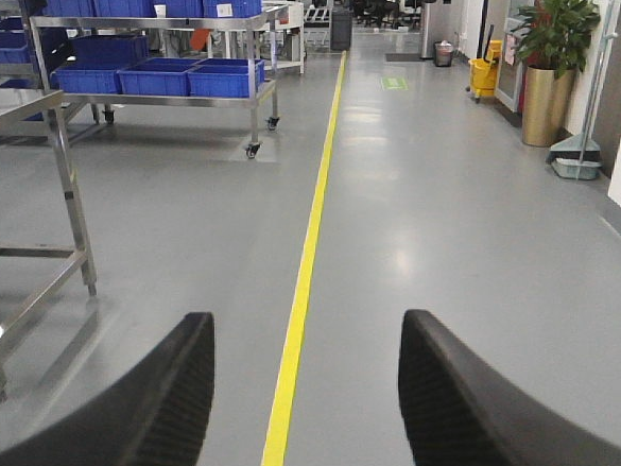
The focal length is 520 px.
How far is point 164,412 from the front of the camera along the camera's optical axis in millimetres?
81

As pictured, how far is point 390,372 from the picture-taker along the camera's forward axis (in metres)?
1.67

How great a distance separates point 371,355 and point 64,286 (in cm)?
125.5

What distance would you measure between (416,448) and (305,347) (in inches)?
66.84

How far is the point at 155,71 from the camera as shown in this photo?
3.51 meters

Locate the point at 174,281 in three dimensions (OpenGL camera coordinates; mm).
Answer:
(-553, -199, -2142)

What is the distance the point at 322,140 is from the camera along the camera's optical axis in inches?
154.92

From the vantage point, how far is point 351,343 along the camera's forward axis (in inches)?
70.66

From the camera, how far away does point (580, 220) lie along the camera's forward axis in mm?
2540

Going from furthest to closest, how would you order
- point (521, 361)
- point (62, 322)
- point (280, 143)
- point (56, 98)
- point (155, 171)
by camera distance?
point (280, 143)
point (155, 171)
point (62, 322)
point (56, 98)
point (521, 361)

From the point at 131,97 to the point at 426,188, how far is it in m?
2.04

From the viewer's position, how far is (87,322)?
1.90 m

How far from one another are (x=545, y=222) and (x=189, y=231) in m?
1.70

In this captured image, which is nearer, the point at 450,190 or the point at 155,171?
the point at 450,190

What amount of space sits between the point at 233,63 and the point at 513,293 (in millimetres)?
2755

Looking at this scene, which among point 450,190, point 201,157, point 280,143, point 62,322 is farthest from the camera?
point 280,143

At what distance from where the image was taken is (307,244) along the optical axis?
2.44m

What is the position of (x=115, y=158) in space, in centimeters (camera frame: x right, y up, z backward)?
(-132.6, 50.6, -355.5)

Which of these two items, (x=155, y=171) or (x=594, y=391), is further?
(x=155, y=171)

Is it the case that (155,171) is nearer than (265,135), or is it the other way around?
(155,171)

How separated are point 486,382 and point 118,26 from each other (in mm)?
3720

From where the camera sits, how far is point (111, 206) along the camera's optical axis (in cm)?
283.1

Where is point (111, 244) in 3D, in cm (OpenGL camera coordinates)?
(-91.8, -5.4, -243.3)
